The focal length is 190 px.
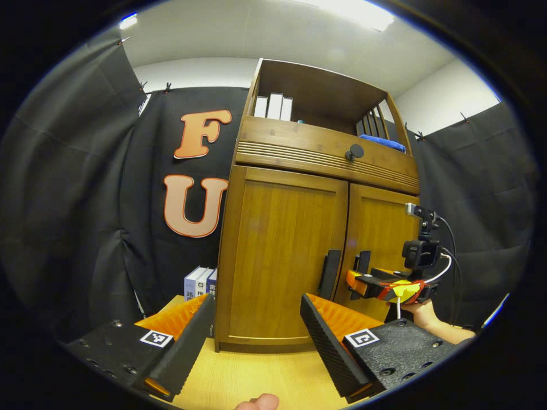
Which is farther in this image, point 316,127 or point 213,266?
point 213,266

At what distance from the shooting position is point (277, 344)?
14.09 inches

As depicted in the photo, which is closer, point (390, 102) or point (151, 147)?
point (390, 102)

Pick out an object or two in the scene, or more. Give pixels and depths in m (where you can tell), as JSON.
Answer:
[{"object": "shoe cabinet", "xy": [278, 256], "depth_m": 0.376}, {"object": "pale wooden worktop", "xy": [262, 378]}]

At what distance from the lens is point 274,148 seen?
0.400m

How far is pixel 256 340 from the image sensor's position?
1.154ft

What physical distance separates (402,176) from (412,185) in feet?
0.162

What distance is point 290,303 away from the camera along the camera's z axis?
0.371 metres

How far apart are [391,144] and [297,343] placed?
2.389ft

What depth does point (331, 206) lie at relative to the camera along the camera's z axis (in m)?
0.403

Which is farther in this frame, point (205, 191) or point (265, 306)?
point (205, 191)

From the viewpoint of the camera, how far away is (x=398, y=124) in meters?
0.502

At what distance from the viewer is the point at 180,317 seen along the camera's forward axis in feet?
0.286

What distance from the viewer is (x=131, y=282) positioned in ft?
2.056

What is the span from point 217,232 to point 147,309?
695mm

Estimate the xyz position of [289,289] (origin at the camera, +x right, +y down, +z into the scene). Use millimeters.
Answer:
(39, 217, 373)

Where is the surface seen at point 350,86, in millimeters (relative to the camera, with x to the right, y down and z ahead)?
(347, -580, 576)

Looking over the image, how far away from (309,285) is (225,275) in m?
0.192
